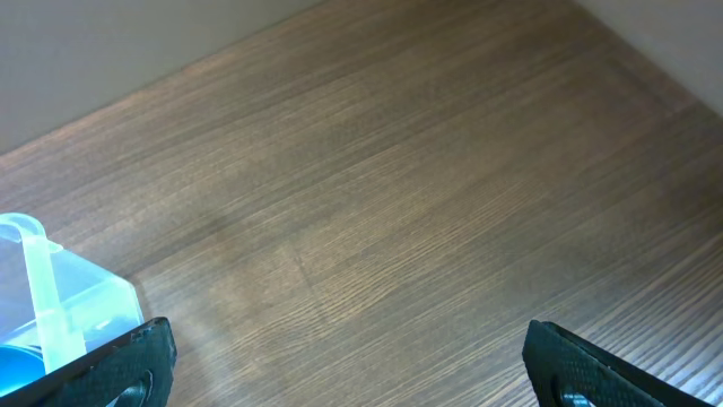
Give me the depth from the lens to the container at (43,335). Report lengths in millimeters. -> The camera is 221 millimetres from the container.
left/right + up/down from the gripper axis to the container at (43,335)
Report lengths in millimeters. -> It's 192 millimetres left and 94 millimetres down in the gripper's frame.
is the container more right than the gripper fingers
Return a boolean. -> false
